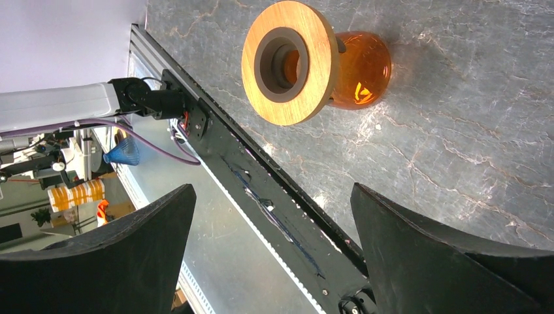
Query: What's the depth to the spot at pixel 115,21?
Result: 0.721 meters.
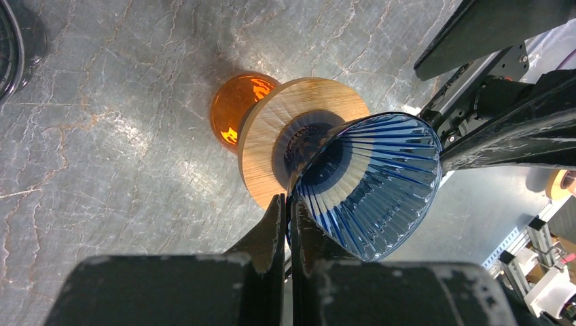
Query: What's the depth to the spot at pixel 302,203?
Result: 0.126 meters.
